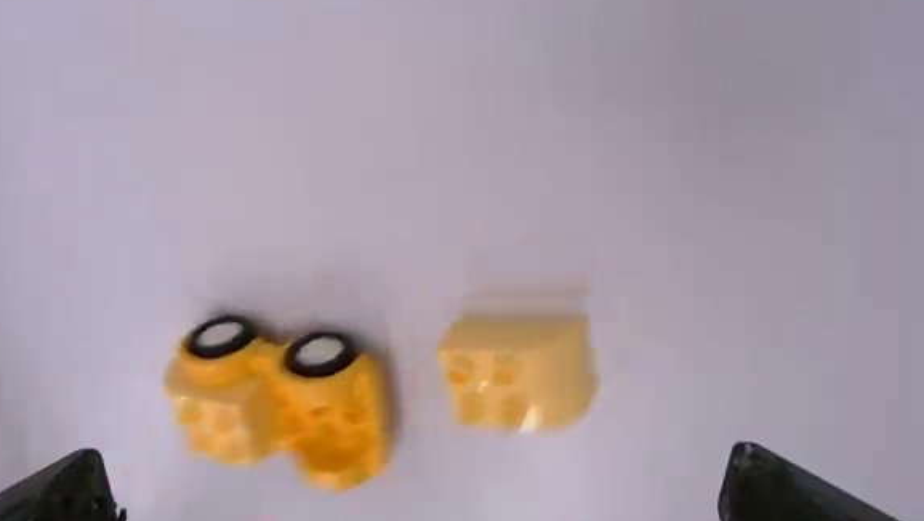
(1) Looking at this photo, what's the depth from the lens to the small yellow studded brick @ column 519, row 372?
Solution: 20 centimeters
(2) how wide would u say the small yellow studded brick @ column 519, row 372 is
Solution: 5 centimeters
